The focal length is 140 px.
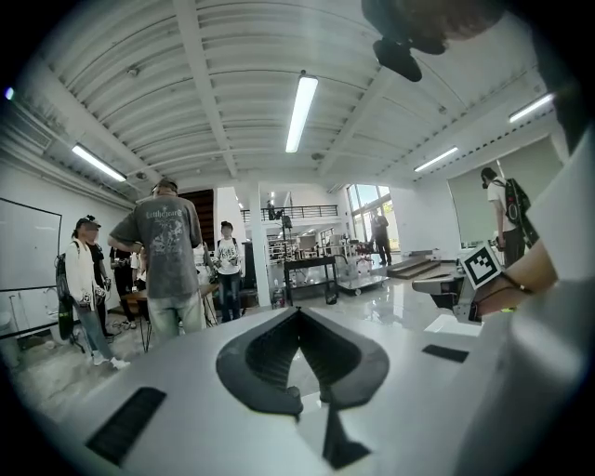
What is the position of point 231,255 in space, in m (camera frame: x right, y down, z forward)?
(-0.947, 0.250, 1.985)

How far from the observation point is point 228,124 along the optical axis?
62.19 inches

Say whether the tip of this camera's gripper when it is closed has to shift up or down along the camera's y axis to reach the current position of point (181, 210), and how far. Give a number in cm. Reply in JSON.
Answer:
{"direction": "up", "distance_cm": 23.8}

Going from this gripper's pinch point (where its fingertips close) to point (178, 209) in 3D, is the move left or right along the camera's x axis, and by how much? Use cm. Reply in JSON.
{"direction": "left", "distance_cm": 76.9}

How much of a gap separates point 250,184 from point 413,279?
4341mm

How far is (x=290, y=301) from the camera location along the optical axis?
2503 mm

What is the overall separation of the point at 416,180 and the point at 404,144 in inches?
101.93

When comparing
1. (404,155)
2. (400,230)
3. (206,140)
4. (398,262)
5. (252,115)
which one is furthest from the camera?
(400,230)

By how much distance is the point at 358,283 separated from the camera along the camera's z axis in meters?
2.73

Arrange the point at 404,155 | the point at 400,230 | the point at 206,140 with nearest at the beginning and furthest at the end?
the point at 206,140 → the point at 404,155 → the point at 400,230

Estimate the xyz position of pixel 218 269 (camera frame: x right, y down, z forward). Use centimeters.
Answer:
(-115.6, 45.9, 192.2)

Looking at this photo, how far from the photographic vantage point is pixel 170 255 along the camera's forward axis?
69.2 cm

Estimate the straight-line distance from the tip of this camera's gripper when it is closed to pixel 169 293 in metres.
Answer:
1.00

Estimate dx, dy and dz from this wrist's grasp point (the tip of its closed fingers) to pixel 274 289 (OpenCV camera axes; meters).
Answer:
(-0.446, 1.030, 2.743)

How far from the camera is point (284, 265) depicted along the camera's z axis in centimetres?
250.7

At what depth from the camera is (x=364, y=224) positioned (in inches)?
198.56

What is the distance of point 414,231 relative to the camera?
4.23 m

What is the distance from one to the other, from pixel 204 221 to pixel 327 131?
361.2cm

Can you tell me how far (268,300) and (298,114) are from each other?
10.047ft

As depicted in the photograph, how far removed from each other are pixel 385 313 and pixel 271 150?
319.0cm

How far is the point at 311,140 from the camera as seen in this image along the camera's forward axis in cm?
218.4

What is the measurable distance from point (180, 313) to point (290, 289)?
6.718 ft

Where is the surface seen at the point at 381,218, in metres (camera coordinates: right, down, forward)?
(2.518, -0.572, 3.714)

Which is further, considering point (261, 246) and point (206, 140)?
point (261, 246)

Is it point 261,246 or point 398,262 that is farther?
point 398,262

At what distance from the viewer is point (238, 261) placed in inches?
80.36

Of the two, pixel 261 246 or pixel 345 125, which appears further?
pixel 261 246
